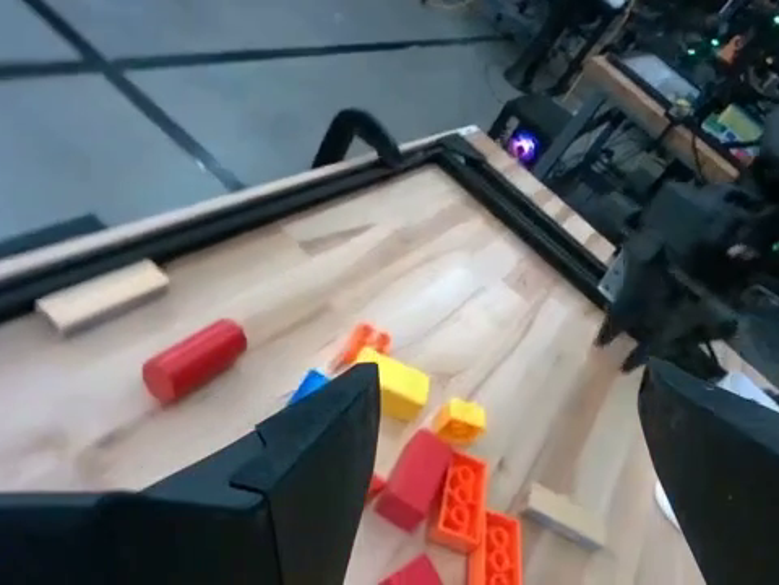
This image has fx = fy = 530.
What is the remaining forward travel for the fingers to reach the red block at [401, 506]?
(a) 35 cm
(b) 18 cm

b

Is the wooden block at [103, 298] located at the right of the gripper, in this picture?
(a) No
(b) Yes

a

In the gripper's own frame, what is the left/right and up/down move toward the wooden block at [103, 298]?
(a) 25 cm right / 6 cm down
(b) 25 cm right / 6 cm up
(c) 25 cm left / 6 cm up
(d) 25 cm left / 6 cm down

d

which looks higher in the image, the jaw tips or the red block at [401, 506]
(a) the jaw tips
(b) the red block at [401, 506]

a

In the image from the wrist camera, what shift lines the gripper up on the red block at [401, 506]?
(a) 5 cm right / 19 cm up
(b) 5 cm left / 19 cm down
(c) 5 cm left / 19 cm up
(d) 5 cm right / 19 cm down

b

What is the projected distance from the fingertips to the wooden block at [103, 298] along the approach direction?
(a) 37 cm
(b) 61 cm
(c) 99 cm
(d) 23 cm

d

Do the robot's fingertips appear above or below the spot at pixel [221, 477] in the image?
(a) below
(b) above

b

